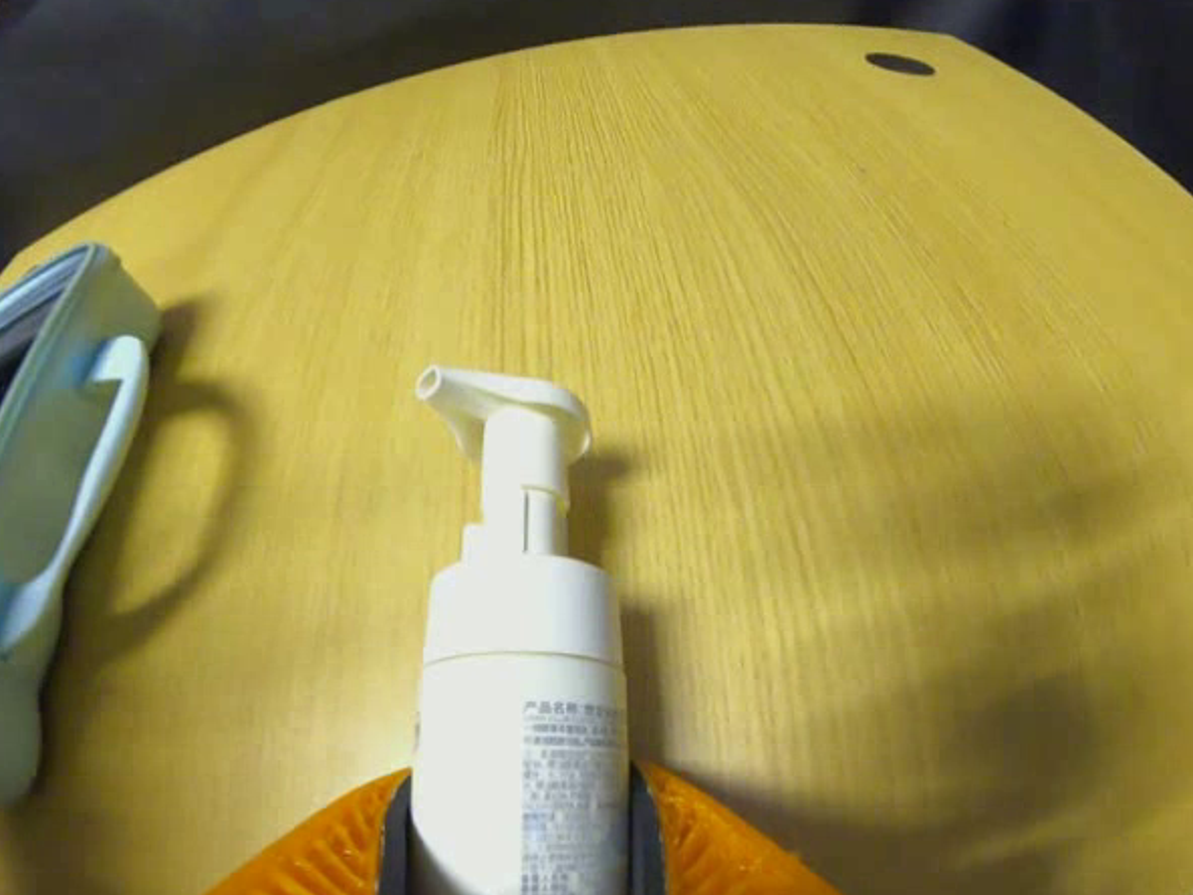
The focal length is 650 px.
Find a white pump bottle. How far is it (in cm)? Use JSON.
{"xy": [520, 744], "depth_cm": 11.6}
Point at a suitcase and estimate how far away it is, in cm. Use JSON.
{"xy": [5, 583], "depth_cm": 20.2}
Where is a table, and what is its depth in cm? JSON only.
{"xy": [944, 379], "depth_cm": 18.9}
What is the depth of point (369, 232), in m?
0.331
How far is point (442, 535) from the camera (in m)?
0.217
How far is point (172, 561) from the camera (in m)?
0.249
